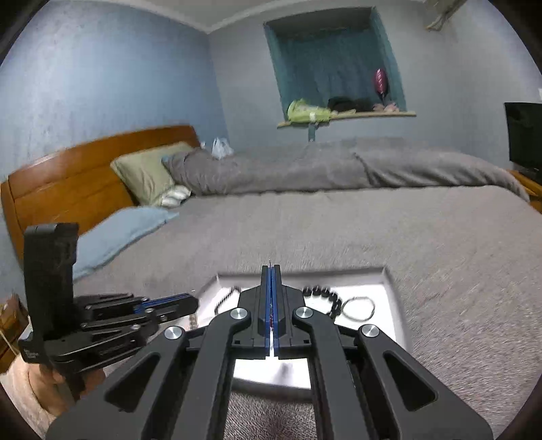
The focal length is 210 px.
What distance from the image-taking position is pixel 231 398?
0.16m

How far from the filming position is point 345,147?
1139 mm

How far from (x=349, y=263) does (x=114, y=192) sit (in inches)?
51.47

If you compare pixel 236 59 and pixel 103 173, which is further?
pixel 236 59

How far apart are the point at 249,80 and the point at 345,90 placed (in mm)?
1293

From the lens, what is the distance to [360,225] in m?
0.49

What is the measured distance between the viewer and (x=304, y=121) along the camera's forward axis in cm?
211.2

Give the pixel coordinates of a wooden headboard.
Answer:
[68, 176]

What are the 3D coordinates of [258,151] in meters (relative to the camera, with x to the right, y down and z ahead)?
(-0.074, -0.528, 1.495)

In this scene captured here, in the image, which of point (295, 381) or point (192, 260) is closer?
point (295, 381)

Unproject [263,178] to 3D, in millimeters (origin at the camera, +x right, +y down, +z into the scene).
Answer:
(-23, -198, 929)

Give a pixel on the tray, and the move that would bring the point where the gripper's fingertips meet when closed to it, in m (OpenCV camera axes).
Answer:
(361,336), offset (0.033, 0.006, -0.066)

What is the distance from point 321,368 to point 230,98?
2.79 m

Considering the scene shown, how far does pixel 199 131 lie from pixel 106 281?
1.90 m

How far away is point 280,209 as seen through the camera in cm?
70.3

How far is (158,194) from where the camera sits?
1102mm

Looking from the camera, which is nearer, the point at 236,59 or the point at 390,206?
the point at 390,206

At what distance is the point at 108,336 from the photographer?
99 mm

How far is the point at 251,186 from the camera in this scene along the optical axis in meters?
0.95
